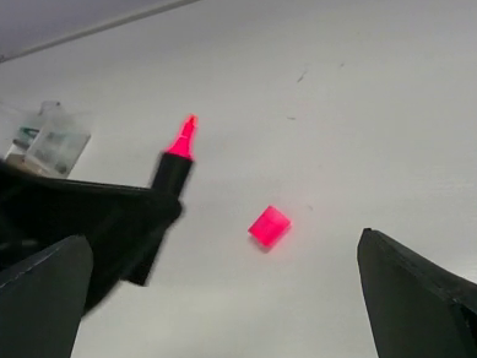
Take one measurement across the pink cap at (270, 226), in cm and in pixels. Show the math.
Actual size ≈ 3.1 cm
Opposite edges: (257, 241), (282, 213)
Apparent size = √((282 - 257)² + (241 - 213)²) = 38 px
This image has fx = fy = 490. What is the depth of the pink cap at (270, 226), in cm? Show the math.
Distance from the camera = focal length × actual size / apparent size = 490 × 3.1 / 38 = 40.0 cm
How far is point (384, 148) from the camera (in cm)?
41.6
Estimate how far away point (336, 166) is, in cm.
42.9
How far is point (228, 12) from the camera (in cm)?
62.8
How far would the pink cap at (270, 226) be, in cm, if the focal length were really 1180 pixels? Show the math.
Distance from the camera = focal length × actual size / apparent size = 1180 × 3.1 / 38 = 96.3 cm
